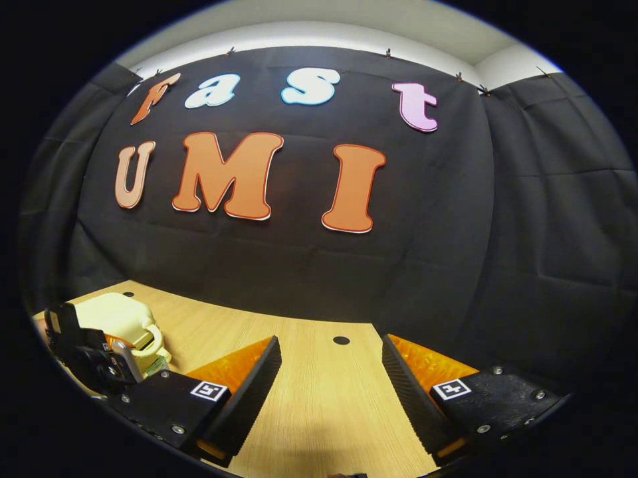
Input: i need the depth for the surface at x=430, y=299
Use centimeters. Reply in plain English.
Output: Looks like 67.1cm.
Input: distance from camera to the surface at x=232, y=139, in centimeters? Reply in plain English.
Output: Estimated at 59.8cm.
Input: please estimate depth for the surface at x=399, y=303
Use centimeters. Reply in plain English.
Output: Its depth is about 71.7cm.
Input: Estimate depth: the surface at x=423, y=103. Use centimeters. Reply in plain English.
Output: 59.4cm or so.
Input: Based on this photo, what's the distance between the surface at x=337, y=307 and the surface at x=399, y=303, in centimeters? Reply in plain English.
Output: Straight line: 23.5cm.
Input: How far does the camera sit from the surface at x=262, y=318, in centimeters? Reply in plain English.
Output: 70.1cm from the camera.
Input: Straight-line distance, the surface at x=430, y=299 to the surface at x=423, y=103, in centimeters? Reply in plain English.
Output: Just about 85.6cm.
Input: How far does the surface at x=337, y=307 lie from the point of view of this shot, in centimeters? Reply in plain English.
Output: Depth: 73.0cm.
